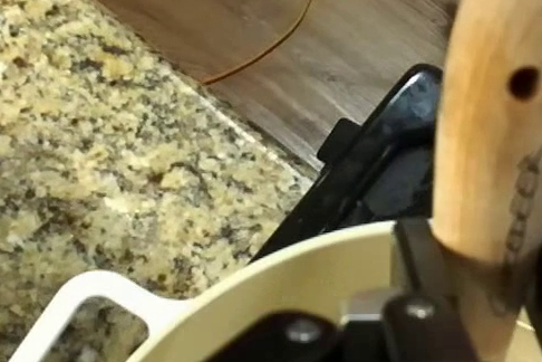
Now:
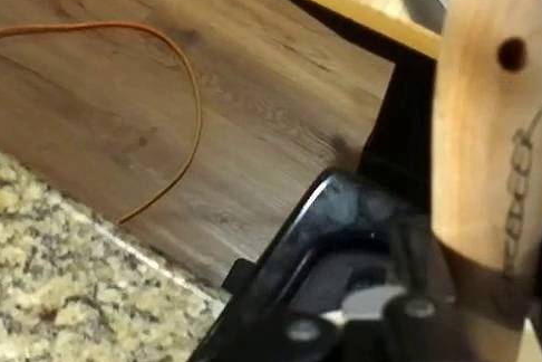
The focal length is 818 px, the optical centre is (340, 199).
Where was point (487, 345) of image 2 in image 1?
moved
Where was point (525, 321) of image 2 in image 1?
moved
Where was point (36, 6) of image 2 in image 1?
out of view
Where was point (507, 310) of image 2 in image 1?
moved
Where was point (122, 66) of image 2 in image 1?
out of view
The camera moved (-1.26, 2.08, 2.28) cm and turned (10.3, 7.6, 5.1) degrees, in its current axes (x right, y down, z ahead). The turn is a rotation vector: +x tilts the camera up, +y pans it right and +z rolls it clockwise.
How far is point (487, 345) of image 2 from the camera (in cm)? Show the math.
Same point in image 1: it moved, so can't triangulate
Depth ≈ 16.5 cm
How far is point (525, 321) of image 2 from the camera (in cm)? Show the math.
Same point in image 1: it moved, so can't triangulate
Depth ≈ 16.7 cm
